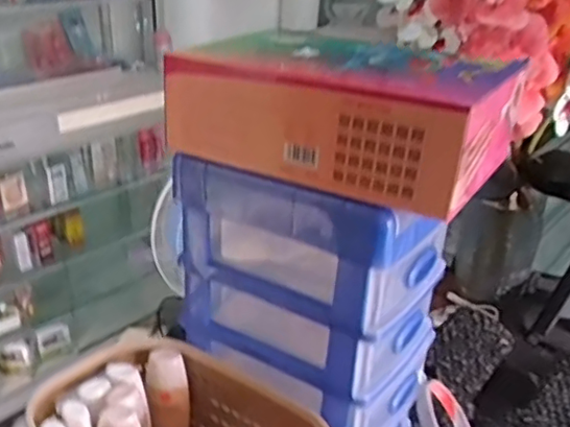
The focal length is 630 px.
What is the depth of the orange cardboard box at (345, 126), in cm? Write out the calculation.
Endpoints: (164, 97), (510, 145)
Real size ≈ 24.6 cm
Size in pixels = √((510 - 164)² + (145 - 97)²) = 349 px
Depth = focal length × real size / size in pixels = 630 × 24.6 / 349 = 44.4 cm
